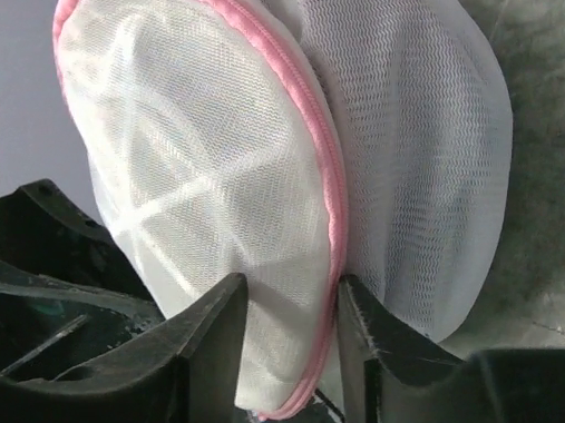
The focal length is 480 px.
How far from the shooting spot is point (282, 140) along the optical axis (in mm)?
127

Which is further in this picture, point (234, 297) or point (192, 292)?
point (192, 292)

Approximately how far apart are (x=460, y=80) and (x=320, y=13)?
4.4 centimetres

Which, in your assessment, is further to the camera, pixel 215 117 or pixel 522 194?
pixel 522 194

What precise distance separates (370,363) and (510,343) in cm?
11.9

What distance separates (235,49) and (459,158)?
0.07 meters

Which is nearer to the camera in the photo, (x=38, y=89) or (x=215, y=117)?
(x=215, y=117)

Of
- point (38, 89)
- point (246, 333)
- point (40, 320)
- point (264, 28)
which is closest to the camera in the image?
point (264, 28)

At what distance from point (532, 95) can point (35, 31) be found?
2.286 ft

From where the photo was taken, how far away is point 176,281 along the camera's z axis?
16.2cm

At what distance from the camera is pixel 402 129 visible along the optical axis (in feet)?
0.45

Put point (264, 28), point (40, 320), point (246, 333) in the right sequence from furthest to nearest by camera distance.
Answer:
point (40, 320), point (246, 333), point (264, 28)

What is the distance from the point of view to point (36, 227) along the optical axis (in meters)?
0.25

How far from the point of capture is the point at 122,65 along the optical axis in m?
0.15

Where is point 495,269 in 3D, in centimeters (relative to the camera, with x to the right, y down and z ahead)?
(8.0, 2.2, 17.6)

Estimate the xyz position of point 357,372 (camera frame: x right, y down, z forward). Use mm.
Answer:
(14, 30, 88)

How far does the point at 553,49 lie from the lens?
15.3 centimetres

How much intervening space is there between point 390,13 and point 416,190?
0.05 m

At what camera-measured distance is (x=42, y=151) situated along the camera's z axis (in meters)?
0.71

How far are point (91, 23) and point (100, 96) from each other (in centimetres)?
2.3

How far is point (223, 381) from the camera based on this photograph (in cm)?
11.1

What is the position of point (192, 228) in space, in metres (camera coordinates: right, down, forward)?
(-0.028, 0.005, 0.152)

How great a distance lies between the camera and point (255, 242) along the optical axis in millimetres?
139
